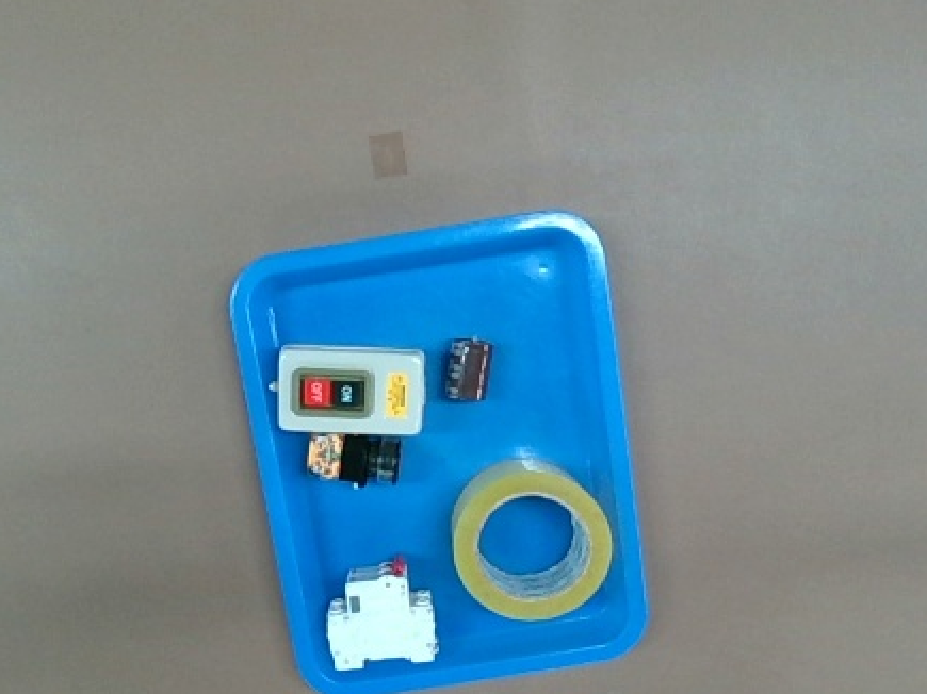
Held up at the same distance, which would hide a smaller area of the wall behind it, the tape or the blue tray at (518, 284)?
the tape

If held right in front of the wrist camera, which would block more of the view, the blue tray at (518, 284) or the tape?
the blue tray

